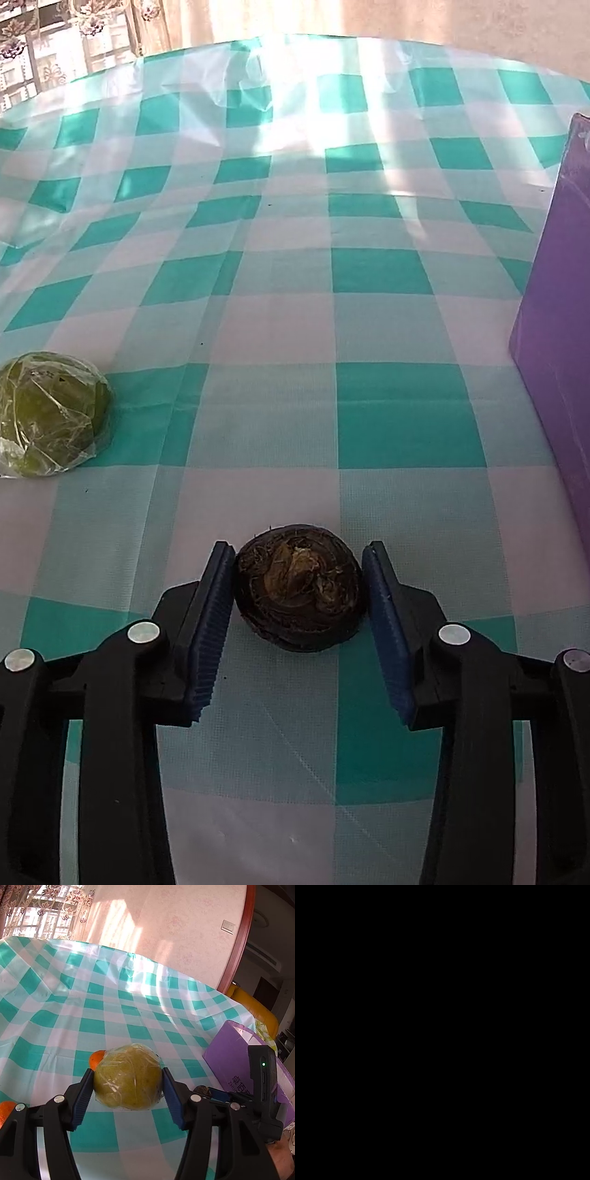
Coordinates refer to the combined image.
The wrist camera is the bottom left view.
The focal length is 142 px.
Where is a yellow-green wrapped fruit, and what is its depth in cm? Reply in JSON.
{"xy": [127, 1077], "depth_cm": 9.9}
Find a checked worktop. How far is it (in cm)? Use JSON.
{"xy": [91, 1005], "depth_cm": 40.0}
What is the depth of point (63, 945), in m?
0.444
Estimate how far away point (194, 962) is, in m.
0.795
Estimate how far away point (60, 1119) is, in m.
0.060
